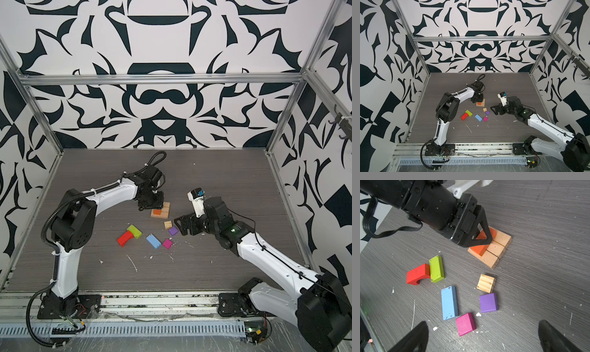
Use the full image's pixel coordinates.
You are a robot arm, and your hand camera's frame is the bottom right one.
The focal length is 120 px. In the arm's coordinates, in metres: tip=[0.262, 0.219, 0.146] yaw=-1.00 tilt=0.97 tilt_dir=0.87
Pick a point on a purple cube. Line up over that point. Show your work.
Purple cube: at (488, 302)
Where the gripper would land: (512, 320)
Error right in the picture ~ -0.038 m
Error up in the picture ~ 0.028 m
Picture right, in the arm's axes = (cos(yaw), sin(yaw)) = (cos(-1.00), sin(-1.00)) = (0.540, -0.841)
Picture up, in the arm's axes = (-sin(yaw), cos(yaw)) = (0.841, 0.540)
Move = error right * picture right + error up * picture up = -0.038 * (0.540, -0.841) + 0.028 * (0.841, 0.540) = (0.003, 0.047) m
New position = tip + move = (0.262, 0.219) + (0.003, 0.047) = (0.265, 0.266) m
Length of the move = sqrt(0.003**2 + 0.047**2) = 0.047 m
Lined up before moving (within 0.02 m)? 0.047 >= 0.02, so no
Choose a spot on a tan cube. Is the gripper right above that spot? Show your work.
Tan cube: at (486, 283)
Where the gripper would land: (512, 320)
Error right in the picture ~ -0.042 m
Error up in the picture ~ 0.061 m
Picture right, in the arm's axes = (cos(yaw), sin(yaw)) = (cos(-1.00), sin(-1.00)) = (0.540, -0.841)
Picture up, in the arm's axes = (-sin(yaw), cos(yaw)) = (0.841, 0.540)
Move = error right * picture right + error up * picture up = -0.042 * (0.540, -0.841) + 0.061 * (0.841, 0.540) = (0.029, 0.068) m
New position = tip + move = (0.262, 0.219) + (0.029, 0.068) = (0.291, 0.287) m
Length of the move = sqrt(0.029**2 + 0.068**2) = 0.074 m
Lined up (within 0.02 m)? 0.074 >= 0.02, so no
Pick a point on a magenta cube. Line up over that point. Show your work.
Magenta cube: at (465, 324)
Where the gripper would land: (512, 320)
Error right in the picture ~ -0.085 m
Error up in the picture ~ -0.006 m
Picture right, in the arm's axes = (cos(yaw), sin(yaw)) = (cos(-1.00), sin(-1.00)) = (0.540, -0.841)
Picture up, in the arm's axes = (-sin(yaw), cos(yaw)) = (0.841, 0.540)
Move = error right * picture right + error up * picture up = -0.085 * (0.540, -0.841) + (-0.006) * (0.841, 0.540) = (-0.051, 0.068) m
New position = tip + move = (0.262, 0.219) + (-0.051, 0.068) = (0.211, 0.287) m
Length of the move = sqrt((-0.051)**2 + 0.068**2) = 0.085 m
Lined up before moving (within 0.02 m)? 0.085 >= 0.02, so no
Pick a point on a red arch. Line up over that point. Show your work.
Red arch: at (417, 275)
Where the gripper would land: (512, 320)
Error right in the picture ~ -0.216 m
Error up in the picture ~ 0.093 m
Picture right, in the arm's axes = (cos(yaw), sin(yaw)) = (cos(-1.00), sin(-1.00)) = (0.540, -0.841)
Picture up, in the arm's axes = (-sin(yaw), cos(yaw)) = (0.841, 0.540)
Move = error right * picture right + error up * picture up = -0.216 * (0.540, -0.841) + 0.093 * (0.841, 0.540) = (-0.038, 0.232) m
New position = tip + move = (0.262, 0.219) + (-0.038, 0.232) = (0.224, 0.451) m
Length of the move = sqrt((-0.038)**2 + 0.232**2) = 0.235 m
Lined up before moving (within 0.02 m)? 0.235 >= 0.02, so no
